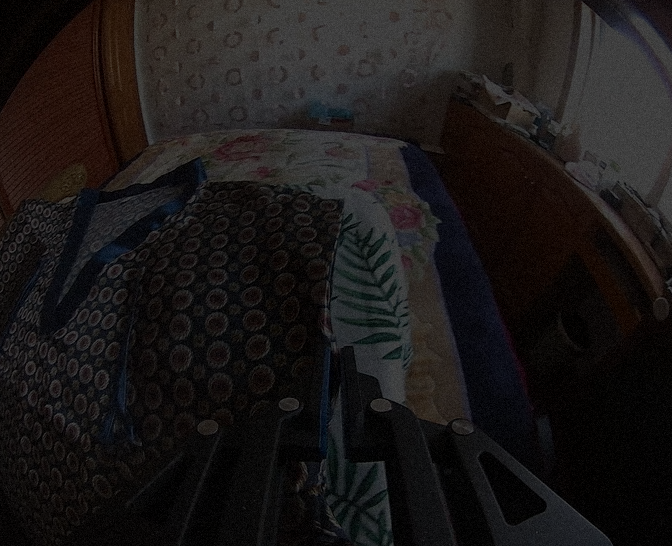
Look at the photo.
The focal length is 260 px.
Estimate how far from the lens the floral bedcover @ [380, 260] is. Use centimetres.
20.5

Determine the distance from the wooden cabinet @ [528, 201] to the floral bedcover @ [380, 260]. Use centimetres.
112.9

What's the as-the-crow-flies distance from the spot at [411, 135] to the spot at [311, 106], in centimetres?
75.7

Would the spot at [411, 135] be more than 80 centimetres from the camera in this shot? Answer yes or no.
yes

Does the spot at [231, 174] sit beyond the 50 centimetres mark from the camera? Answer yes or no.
yes

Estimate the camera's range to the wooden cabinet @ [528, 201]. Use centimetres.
91.4

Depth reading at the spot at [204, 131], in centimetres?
170.2

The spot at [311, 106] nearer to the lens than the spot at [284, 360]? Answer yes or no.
no

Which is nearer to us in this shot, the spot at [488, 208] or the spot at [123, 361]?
spot at [123, 361]

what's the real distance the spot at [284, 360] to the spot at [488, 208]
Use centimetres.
144.3

